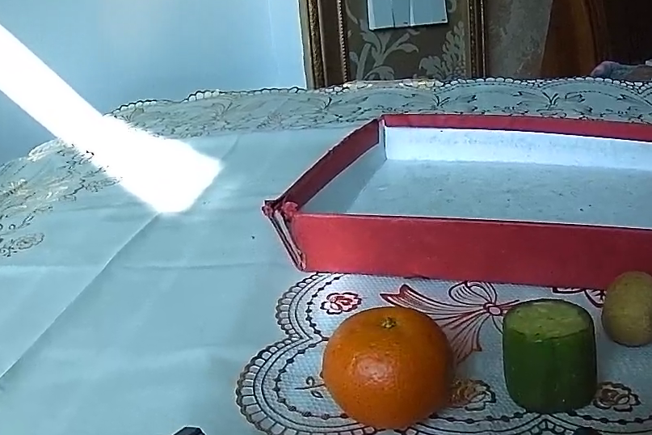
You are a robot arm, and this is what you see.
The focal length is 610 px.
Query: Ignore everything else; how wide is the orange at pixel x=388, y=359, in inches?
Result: 1.6 in.
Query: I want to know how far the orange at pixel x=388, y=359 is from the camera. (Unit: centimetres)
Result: 18.4 cm.
